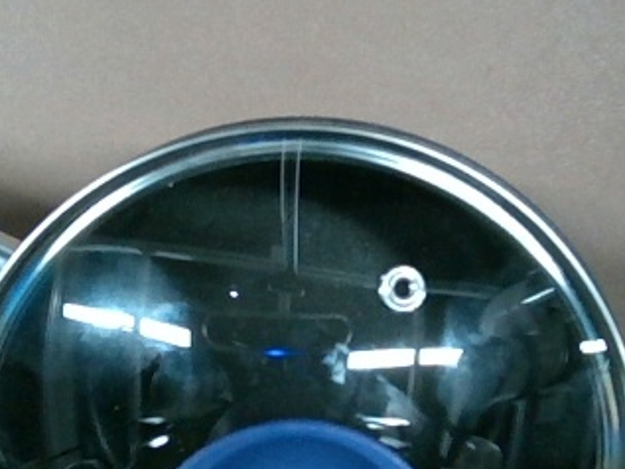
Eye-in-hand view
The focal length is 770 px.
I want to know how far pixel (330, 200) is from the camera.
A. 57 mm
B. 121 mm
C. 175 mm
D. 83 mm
C.

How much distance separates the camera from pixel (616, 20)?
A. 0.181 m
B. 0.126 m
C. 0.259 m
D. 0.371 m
C.

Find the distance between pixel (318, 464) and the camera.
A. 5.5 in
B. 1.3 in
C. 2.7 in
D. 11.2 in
A.

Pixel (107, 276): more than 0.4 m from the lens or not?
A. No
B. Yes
A.

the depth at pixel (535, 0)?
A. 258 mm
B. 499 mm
A.

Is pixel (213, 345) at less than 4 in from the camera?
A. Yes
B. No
B.

